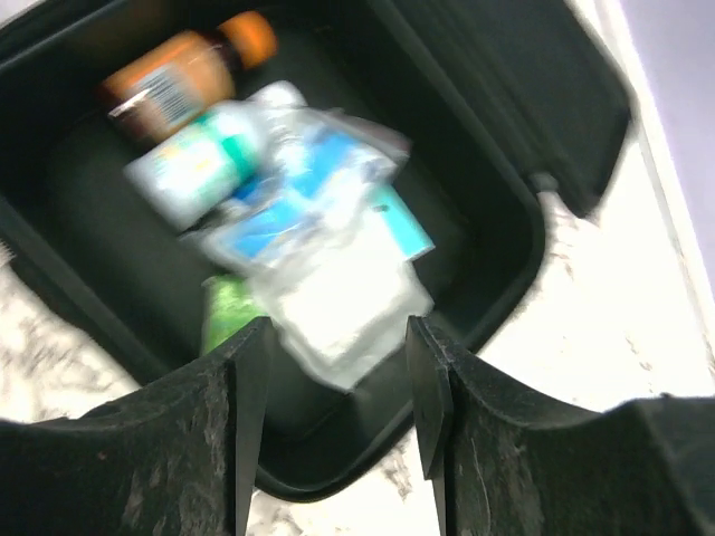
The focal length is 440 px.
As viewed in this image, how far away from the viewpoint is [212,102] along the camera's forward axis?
25.2 cm

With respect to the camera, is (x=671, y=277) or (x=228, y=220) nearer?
(x=228, y=220)

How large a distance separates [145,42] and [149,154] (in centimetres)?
6.0

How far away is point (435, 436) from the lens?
0.320 feet

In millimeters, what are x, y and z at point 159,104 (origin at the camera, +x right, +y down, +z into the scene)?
(-107, -88, 233)

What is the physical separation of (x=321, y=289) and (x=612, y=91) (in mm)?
307

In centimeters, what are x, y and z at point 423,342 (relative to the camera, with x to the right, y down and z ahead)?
(1.7, 1.9, 11.5)

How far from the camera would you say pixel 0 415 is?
241 millimetres

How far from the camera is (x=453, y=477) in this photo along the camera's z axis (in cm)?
8.2

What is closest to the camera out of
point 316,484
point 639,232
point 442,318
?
point 316,484

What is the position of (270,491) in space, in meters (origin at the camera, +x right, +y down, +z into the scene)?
(-0.042, 0.104, 0.205)

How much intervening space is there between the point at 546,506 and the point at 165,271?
25.9 centimetres

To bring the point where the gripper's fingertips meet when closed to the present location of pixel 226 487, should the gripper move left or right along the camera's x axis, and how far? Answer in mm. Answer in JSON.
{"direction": "left", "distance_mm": 21}

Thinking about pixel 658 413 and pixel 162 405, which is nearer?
pixel 658 413

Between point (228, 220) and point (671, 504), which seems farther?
point (228, 220)

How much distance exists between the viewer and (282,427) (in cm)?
28.2

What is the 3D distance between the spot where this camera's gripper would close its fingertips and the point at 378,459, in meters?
0.11

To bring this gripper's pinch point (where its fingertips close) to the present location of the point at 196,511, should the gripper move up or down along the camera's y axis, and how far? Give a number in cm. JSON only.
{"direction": "down", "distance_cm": 2.4}

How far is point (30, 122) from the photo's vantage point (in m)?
0.22

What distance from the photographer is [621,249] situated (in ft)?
1.30

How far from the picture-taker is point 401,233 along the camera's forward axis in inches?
11.54

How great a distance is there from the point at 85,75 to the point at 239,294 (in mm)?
137

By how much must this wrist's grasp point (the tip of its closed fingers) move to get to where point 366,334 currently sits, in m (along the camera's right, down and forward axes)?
(0.011, 0.022, 0.125)

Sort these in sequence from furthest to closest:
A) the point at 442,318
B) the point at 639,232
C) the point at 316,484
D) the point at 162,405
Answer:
the point at 639,232 → the point at 442,318 → the point at 316,484 → the point at 162,405

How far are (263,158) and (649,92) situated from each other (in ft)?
1.30

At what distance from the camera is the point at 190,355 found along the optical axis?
267 mm

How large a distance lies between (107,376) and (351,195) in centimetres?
18.0
